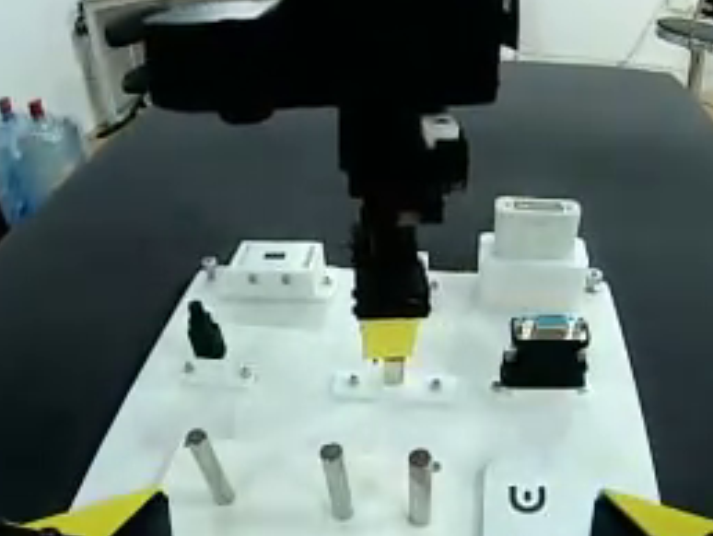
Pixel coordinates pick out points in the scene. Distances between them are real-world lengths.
What is the direct line distance between the point at column 333, row 426 and the point at column 623, row 520?
17.9 cm.
Looking at this photo, what's the depth of the point at column 623, row 520?
9.0 cm.
Estimate the camera's range to the point at column 117, row 122.
267.6 cm.
Depth to the point at column 114, row 117, please.
268.9 cm.
